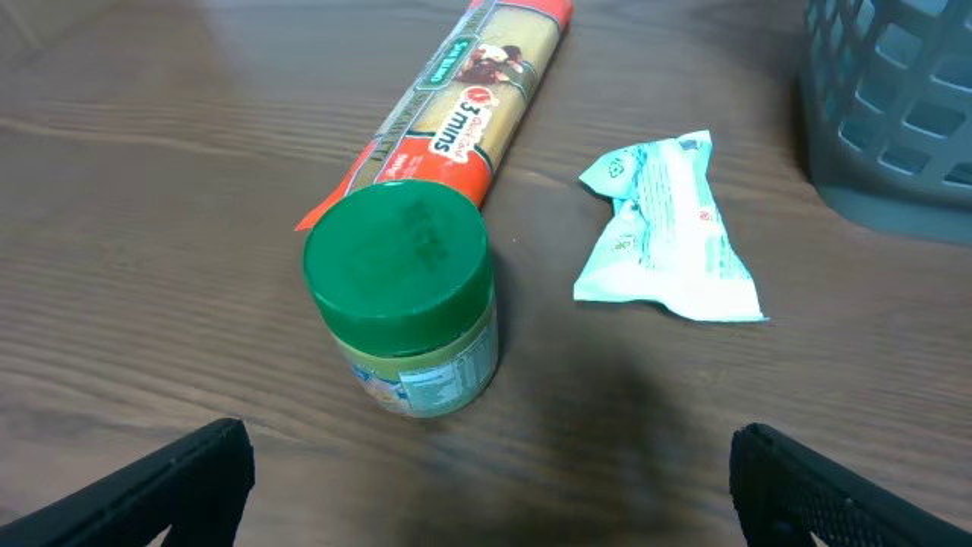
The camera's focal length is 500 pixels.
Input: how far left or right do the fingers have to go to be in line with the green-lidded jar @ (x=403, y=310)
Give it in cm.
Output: 2.6cm to the left, roughly.
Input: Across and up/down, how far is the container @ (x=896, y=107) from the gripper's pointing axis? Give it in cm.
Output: It's 18.4cm to the right and 4.3cm up.
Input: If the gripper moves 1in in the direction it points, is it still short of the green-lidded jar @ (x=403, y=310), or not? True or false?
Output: true
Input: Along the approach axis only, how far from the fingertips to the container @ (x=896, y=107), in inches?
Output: About 6.3in, forward only.
